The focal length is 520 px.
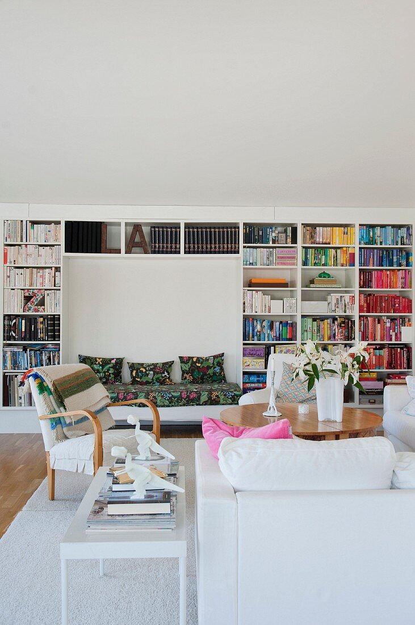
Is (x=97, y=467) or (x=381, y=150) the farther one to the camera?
(x=381, y=150)

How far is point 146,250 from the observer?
5992 mm

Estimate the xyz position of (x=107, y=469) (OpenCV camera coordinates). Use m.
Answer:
(-0.52, 0.82, 2.69)

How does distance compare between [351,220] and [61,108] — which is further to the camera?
[351,220]

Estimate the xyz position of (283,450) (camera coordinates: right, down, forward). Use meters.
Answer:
(0.26, 0.48, 1.77)

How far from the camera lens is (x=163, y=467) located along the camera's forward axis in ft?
8.11

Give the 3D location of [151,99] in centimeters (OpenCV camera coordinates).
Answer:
(-36, -137, 331)

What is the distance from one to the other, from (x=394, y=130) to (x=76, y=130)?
2336mm

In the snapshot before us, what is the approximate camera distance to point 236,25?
2494mm

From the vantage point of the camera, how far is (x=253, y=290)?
613cm

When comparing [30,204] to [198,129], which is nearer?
[198,129]

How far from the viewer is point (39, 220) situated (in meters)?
5.88

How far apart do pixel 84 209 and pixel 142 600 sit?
175 inches

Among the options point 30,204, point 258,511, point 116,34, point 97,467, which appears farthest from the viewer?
point 30,204

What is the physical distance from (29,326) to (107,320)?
3.07ft

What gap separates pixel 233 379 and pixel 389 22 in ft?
15.1

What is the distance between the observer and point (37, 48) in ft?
8.91

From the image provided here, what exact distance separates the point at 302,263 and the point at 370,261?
2.64 ft

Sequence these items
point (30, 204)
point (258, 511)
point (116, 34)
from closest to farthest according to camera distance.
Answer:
1. point (258, 511)
2. point (116, 34)
3. point (30, 204)

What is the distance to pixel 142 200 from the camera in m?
5.67

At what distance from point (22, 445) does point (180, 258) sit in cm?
273

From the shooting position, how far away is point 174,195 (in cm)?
548

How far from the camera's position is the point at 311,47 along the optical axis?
2701 mm
